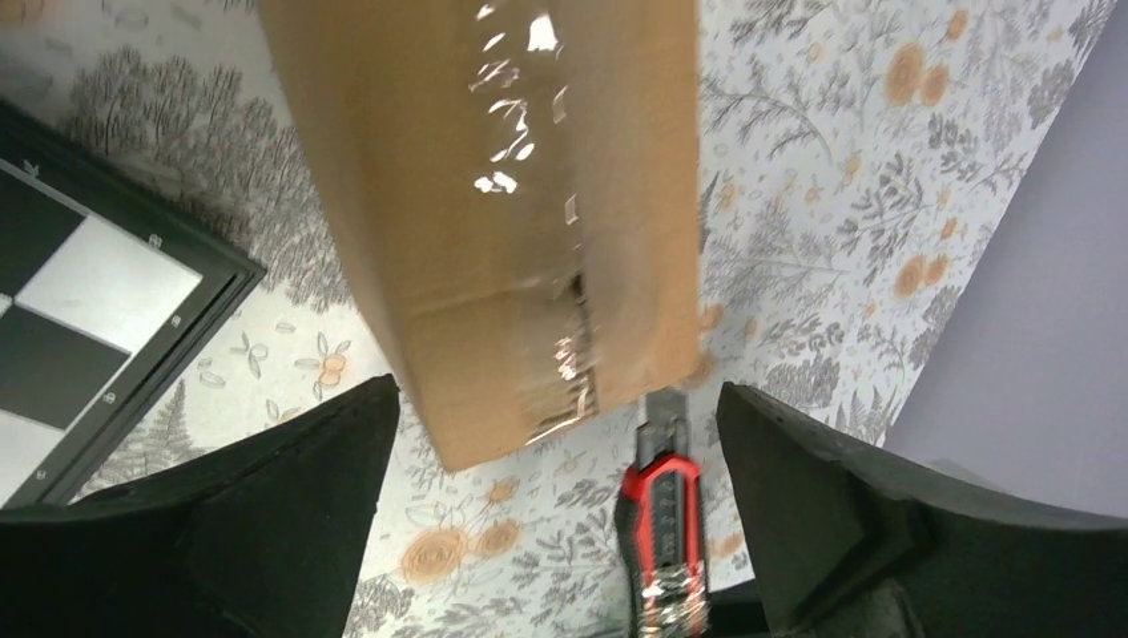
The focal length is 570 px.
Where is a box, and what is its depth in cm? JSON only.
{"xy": [495, 116], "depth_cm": 12.1}
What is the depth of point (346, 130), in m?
0.111
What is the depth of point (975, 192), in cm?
49.3
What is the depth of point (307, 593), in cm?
9.9
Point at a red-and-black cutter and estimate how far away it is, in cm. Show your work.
Pixel: (660, 525)
Edges: (615, 518), (701, 512)
Size in pixels = sqrt((701 - 615)^2 + (518 - 512)^2) = 86 px
Real size ≈ 3.1 cm
Depth = focal length * real size / size in pixels = 570 * 3.1 / 86 = 20.5 cm
